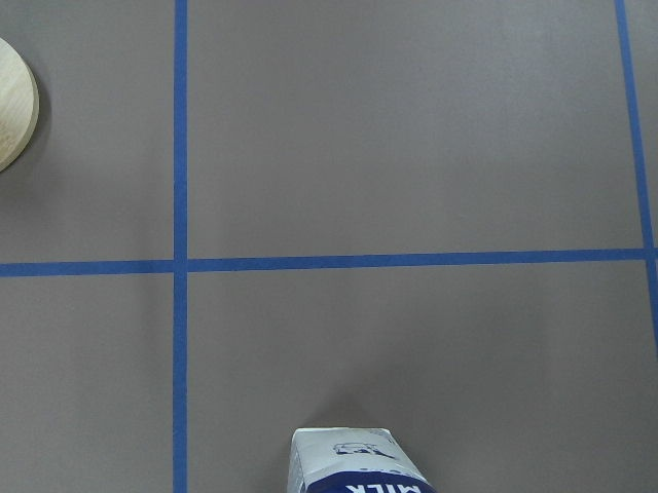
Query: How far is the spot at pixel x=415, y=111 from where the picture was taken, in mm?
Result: 412 millimetres
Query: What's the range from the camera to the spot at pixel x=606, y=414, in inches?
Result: 15.7 inches
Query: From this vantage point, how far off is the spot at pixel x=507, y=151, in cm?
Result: 41.8 centimetres
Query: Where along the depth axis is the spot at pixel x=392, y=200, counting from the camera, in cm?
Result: 40.0 centimetres
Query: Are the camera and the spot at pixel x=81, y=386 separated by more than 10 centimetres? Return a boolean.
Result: true
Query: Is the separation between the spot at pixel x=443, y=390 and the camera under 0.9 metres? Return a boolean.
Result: true
